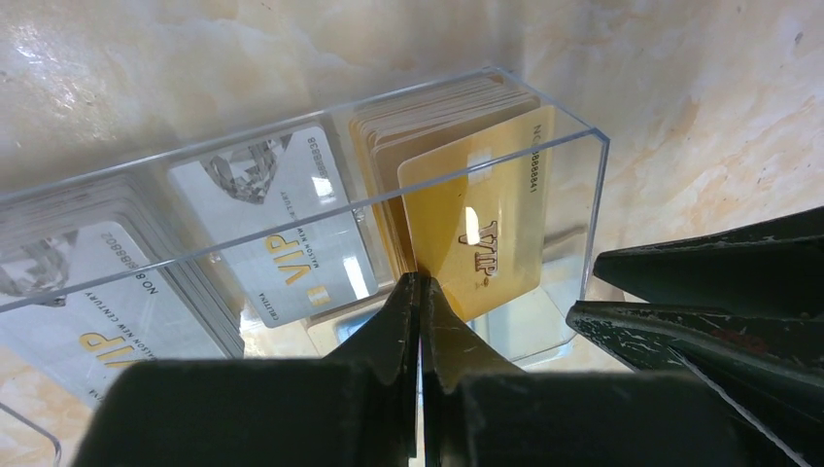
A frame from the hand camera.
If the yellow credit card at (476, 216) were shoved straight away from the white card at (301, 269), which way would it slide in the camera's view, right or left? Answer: right
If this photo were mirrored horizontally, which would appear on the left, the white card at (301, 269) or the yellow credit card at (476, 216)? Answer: the yellow credit card
